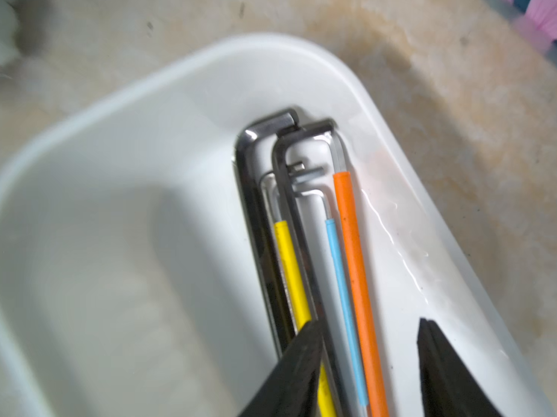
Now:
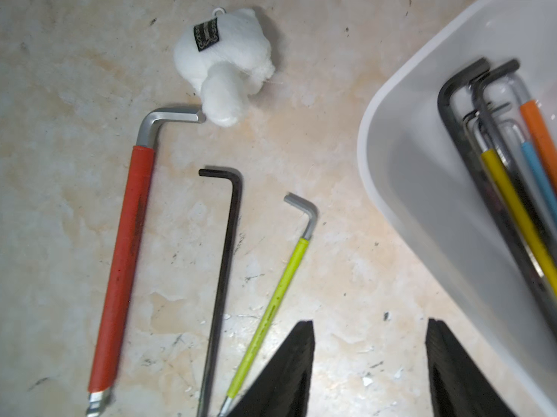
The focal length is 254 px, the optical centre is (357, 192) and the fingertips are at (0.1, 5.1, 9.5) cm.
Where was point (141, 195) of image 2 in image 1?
out of view
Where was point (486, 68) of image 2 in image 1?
[294, 121]
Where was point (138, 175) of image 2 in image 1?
out of view
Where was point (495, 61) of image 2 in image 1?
[312, 114]
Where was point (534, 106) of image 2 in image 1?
[346, 179]
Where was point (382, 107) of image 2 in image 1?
[73, 147]
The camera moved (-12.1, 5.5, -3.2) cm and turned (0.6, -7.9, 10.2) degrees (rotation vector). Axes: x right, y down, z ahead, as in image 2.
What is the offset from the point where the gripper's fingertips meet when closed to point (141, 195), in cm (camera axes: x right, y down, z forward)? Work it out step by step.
In image 1: out of view, so can't triangulate
Depth by eye: about 20.7 cm
Right of the camera = (x - centre x) * depth / focal length = (141 - 357) * 20.7 / 254 = -17.6 cm
Down from the camera = (y - centre y) * depth / focal length = (195 - 192) * 20.7 / 254 = 0.2 cm
From the fingertips = (right, down, depth) - fingertips = (-17.6, 0.2, 20.7) - (0.1, 5.1, 9.5) = (-17.7, -4.9, 11.2) cm
Would the fingertips close on that exact spot? no
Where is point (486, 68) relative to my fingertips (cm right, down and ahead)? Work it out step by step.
In image 1: (294, 121)
Lens distortion: small
With the camera's turn undone = (294, 121) rotated by (-0.6, 7.9, -10.2) degrees = (319, 135)
Parallax in x = 319 - 486 = -167 px
Pixels from centre = 319 - 357 = -38 px
Depth = (focal length * move right - pixels from centre * move ahead) / parallax = (254 * (-12.1) - (-38) * (-3.2)) / (-167) = (-3073.4 - 121.6) / (-167) = -3195 / (-167) = 19.1 cm
Right of the camera: about 9.7 cm
Down from the camera: about -8.7 cm
From the fingertips = (right, down, depth) - fingertips = (9.7, -8.7, 19.1) - (0.1, 5.1, 9.5) = (9.6, -13.8, 9.6) cm
Would the fingertips close on that exact spot? no
